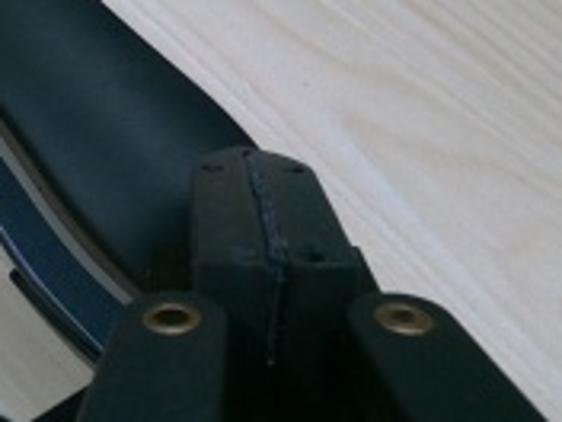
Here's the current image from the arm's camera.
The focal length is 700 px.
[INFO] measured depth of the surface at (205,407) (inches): 2.4
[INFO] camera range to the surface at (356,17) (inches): 9.0
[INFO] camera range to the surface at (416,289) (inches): 7.8
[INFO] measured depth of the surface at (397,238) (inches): 8.0
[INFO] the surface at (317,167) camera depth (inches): 8.1
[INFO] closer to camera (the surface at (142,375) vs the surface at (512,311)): surface at (142,375)
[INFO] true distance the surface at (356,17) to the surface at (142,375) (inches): 7.3
